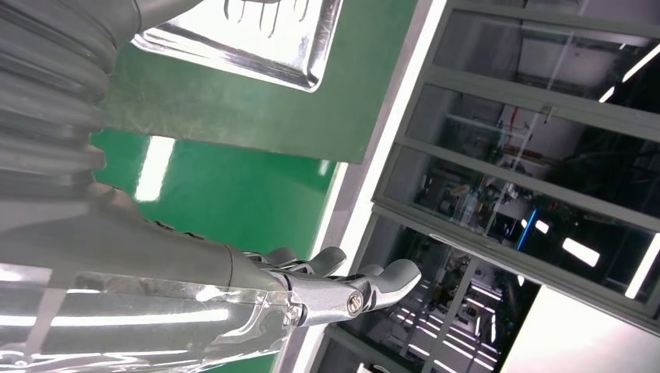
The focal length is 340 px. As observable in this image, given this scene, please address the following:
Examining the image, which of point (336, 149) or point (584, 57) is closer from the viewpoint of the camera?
point (336, 149)

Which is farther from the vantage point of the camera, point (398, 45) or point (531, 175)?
point (531, 175)

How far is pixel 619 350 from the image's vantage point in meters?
1.98

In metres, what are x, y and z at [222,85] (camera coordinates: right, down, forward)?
(-0.125, -0.123, 0.391)

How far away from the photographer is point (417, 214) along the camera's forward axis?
2536mm

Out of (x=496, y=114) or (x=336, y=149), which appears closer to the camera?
(x=336, y=149)

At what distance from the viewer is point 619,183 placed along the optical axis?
206.4 cm

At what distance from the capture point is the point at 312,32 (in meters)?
0.36

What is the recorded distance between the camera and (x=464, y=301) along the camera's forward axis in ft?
7.93

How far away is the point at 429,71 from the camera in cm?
252.6

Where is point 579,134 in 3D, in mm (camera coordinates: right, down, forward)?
(1625, -364, 2160)

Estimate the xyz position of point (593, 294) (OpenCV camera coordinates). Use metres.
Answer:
(1.645, 0.646, 2.069)

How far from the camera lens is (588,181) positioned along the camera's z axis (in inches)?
84.18

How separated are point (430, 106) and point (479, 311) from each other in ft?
5.05

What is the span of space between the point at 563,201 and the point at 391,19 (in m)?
2.13

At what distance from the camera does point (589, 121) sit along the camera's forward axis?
6.888ft

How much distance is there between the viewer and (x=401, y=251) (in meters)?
2.62

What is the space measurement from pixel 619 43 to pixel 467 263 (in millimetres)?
1699

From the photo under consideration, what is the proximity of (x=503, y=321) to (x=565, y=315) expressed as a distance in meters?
0.37

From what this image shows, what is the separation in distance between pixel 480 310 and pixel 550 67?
1.74 meters

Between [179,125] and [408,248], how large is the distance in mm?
2424
